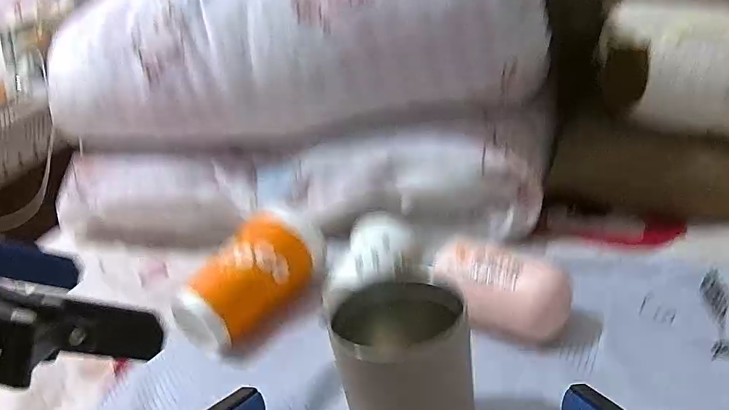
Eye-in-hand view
Trimming the picture strip by strip from its top, does the grey metal cup located at x=418, y=398 survive longer than the orange cup located at x=276, y=251?
Yes.

If a cloth is pulled across the picture starting from the right edge, which gets covered first: the orange cup located at x=276, y=251 or the grey metal cup located at x=418, y=398?
The grey metal cup.

If you removed whichever of the orange cup located at x=276, y=251 or the grey metal cup located at x=418, y=398 is further left in the image, which would remain?
The grey metal cup.

